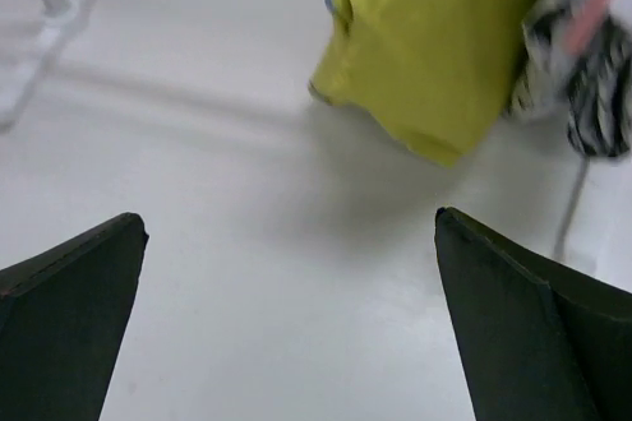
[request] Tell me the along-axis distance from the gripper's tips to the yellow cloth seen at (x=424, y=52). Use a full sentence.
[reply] In the gripper's forward direction, the gap from the tips to the yellow cloth seen at (x=424, y=52) measures 8in.
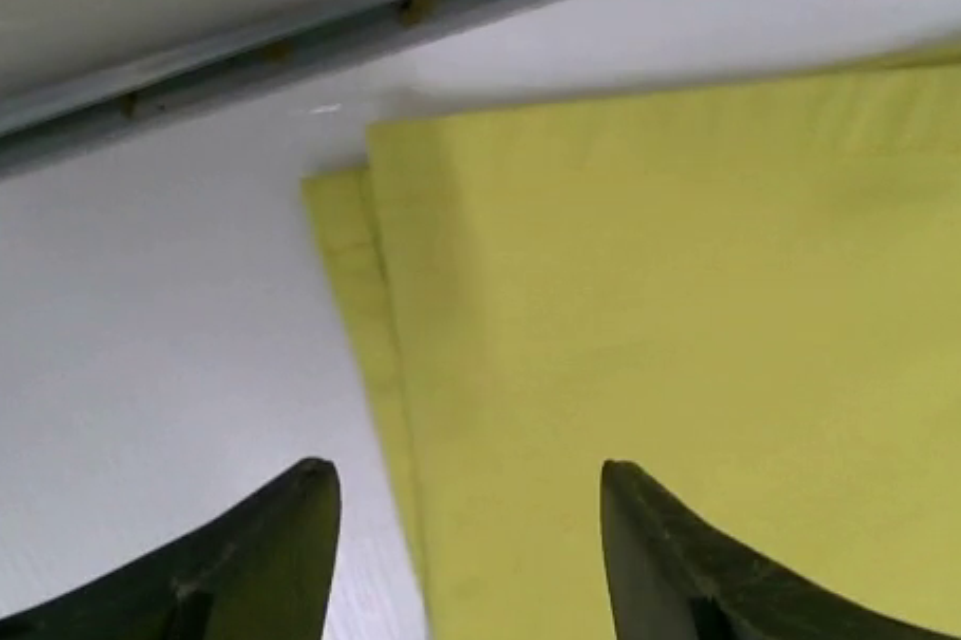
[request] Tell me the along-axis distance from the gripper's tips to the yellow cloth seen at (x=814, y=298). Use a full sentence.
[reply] In the gripper's forward direction, the gap from the tips to the yellow cloth seen at (x=814, y=298) measures 3in.
